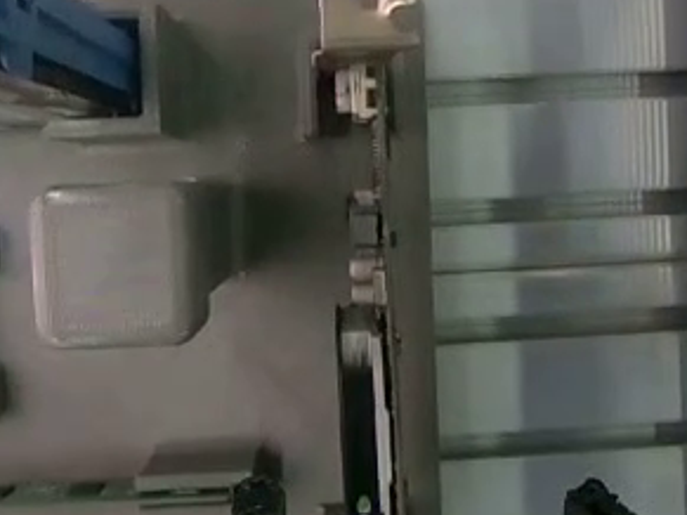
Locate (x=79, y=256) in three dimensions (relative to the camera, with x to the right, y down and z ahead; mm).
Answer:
(-46, 0, 164)

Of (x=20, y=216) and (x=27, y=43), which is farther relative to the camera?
(x=20, y=216)

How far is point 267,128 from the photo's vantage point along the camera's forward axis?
0.302 m

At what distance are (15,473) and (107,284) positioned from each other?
0.570 ft

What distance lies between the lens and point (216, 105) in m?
0.301

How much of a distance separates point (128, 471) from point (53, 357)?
0.147ft

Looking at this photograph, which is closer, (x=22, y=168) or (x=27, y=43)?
(x=27, y=43)

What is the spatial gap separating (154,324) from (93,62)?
94 millimetres

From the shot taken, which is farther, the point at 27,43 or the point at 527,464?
the point at 527,464

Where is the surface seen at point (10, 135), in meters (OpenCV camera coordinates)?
(-0.107, -0.039, 0.301)

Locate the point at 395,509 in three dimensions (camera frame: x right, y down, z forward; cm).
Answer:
(1.3, 6.3, 23.6)

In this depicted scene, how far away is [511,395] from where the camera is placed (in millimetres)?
315

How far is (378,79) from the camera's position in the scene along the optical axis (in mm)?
223

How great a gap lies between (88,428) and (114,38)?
13.3 centimetres

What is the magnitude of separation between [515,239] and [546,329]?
0.106 feet

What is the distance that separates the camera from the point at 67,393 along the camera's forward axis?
309mm

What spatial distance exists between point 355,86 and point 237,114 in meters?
0.085

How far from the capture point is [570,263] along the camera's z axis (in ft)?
1.021

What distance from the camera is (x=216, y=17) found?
0.982 ft

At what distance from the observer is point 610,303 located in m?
0.312

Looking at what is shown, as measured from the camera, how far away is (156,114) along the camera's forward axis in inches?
10.27
